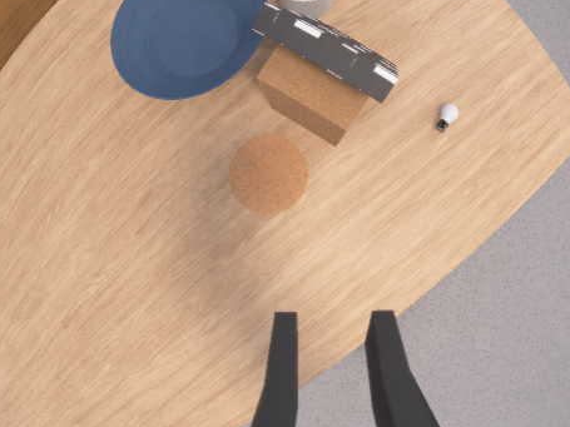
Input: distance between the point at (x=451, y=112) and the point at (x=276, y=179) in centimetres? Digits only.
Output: 24.3
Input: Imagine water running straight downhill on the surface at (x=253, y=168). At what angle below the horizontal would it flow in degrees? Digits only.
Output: 0
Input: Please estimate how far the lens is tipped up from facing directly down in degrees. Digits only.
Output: 6
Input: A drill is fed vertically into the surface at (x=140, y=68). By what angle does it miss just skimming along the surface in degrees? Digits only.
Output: 40
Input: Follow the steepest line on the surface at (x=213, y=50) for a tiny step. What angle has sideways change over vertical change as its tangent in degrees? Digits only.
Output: 90
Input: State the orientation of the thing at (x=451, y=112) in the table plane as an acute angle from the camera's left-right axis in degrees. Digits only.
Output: 58
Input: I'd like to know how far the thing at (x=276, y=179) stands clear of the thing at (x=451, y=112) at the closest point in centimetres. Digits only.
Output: 17.5
